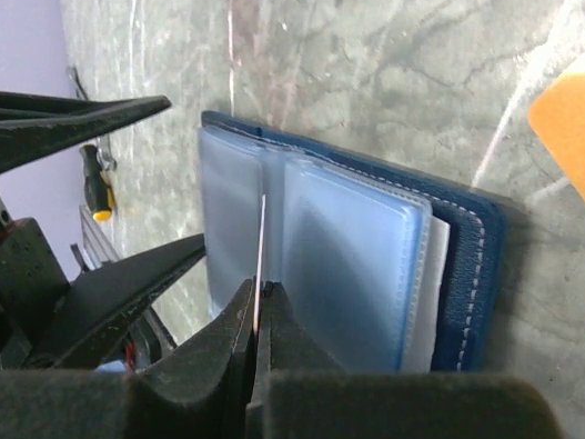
farther one between the point at [402, 158] and the point at [326, 322]: point at [326, 322]
farther one between the point at [375, 152] and the point at [454, 259]: point at [375, 152]
farther one between the point at [157, 0] and the point at [405, 243]: point at [157, 0]
the point at [537, 326] camera distance (inches): 4
measured distance the point at [402, 158] to the point at [405, 243] (inches): 1
